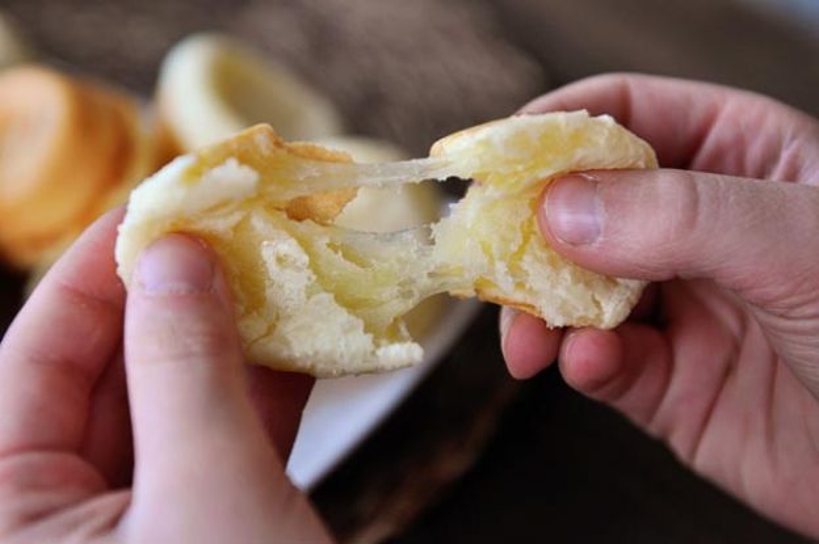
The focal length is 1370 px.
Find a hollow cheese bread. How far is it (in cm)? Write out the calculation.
Location: (381, 273)
Edge pixels: (117, 253), (652, 167)
Apparent span = sqrt((652 - 117)^2 + (253 - 167)^2) = 542 px
Real span ≈ 9.5 cm
Distance from the camera = focal length * real span / apparent span = 1370 * 9.5 / 542 = 24.0 cm
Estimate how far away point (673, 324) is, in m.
0.303
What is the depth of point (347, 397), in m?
0.350
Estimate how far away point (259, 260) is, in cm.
23.8
